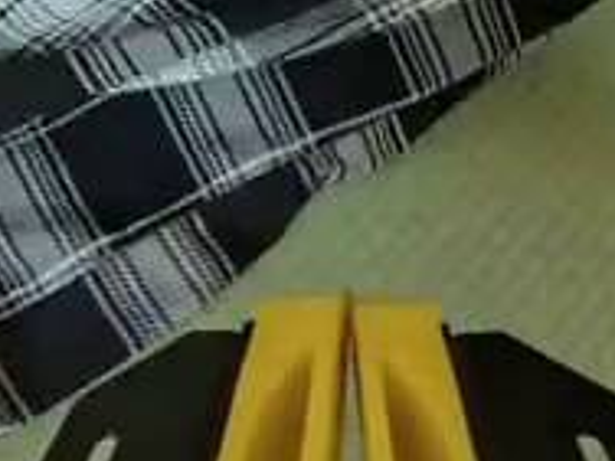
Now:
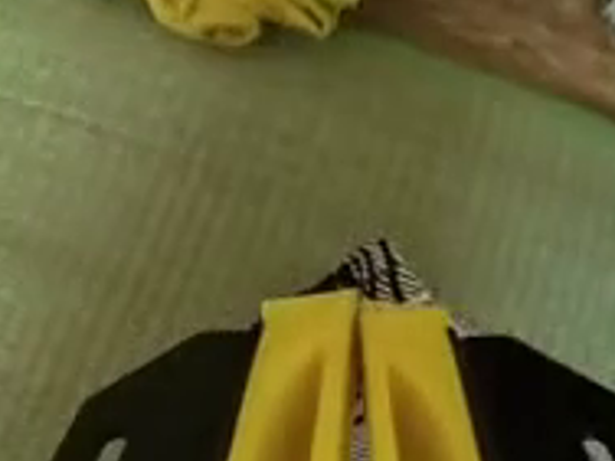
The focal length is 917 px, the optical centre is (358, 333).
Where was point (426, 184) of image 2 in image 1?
out of view
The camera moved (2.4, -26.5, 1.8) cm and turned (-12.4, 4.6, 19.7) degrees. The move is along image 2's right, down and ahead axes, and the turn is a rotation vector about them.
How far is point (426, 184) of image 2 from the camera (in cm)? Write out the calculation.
Match in image 1: out of view, so can't triangulate
Depth by eye ≈ 35.3 cm
